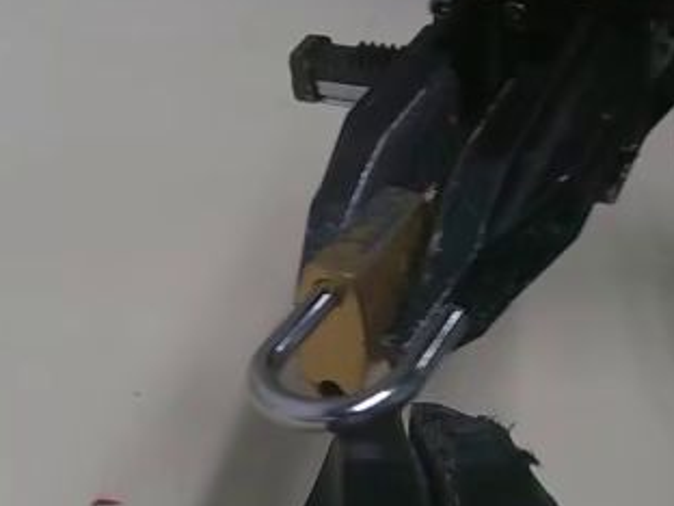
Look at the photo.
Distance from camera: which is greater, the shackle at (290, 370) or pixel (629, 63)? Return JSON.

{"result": "pixel (629, 63)"}

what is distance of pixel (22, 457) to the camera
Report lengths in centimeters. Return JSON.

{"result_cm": 20.5}

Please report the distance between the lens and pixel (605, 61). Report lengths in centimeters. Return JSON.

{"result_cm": 14.1}

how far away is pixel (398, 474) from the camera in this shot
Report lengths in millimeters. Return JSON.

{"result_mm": 76}

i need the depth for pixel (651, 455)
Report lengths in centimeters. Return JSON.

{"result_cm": 23.7}

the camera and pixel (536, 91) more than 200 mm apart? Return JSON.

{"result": false}

